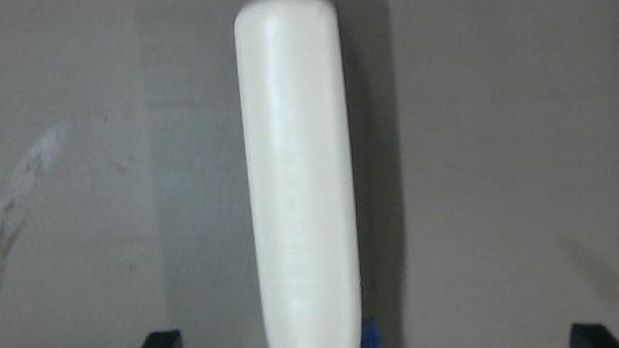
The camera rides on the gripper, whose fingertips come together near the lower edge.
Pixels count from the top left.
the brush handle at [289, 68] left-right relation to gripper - Left
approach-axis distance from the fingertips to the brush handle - 3.4 inches
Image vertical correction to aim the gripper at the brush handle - Up
